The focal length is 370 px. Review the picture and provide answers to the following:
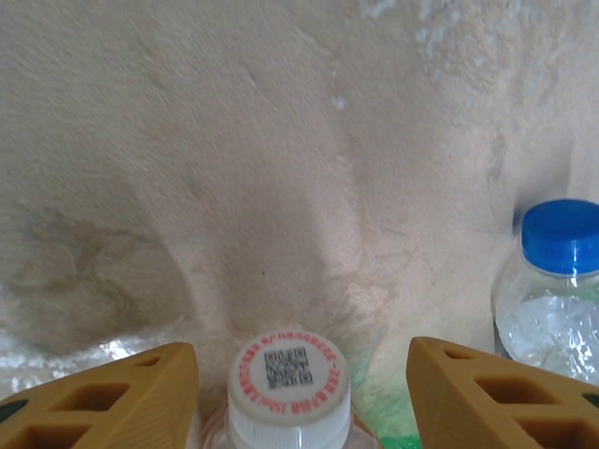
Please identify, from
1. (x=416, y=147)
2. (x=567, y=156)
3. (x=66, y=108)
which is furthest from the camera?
(x=567, y=156)

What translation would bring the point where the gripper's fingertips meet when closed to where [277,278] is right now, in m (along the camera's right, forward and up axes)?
(-0.006, 0.017, 0.017)

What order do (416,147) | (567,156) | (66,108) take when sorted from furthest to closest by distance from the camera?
(567,156) → (416,147) → (66,108)

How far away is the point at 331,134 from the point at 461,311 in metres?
0.125

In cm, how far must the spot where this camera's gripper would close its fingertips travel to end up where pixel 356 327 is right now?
5.2

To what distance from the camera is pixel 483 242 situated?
0.158 meters

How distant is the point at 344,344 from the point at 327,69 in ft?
0.331

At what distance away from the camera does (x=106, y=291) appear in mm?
87

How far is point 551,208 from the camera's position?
151mm

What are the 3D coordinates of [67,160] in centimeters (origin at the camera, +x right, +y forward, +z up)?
(-4.5, 7.2, 1.2)

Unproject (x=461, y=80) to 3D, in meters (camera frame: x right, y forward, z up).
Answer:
(0.051, 0.112, 0.044)

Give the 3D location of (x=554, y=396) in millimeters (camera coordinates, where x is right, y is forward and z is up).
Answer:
(45, 62, -30)

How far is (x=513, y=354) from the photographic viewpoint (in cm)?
17.9

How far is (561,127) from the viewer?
148 millimetres

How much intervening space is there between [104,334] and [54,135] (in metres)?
0.051

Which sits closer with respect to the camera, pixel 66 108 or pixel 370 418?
pixel 66 108

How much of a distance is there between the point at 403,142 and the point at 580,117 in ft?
0.322

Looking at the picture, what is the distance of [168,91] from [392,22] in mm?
59

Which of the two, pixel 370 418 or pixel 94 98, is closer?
pixel 94 98

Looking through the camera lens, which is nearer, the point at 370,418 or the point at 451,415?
the point at 451,415

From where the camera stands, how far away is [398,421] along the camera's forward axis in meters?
0.195

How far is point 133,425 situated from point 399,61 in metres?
0.103

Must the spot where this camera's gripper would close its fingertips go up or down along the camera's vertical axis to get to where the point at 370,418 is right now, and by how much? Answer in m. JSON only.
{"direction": "down", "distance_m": 0.063}

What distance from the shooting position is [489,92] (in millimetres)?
120

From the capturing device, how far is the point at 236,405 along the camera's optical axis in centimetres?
8.0

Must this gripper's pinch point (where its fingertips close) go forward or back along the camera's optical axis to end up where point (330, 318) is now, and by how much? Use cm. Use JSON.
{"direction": "forward", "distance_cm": 3.8}

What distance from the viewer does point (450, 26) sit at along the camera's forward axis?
10.1cm
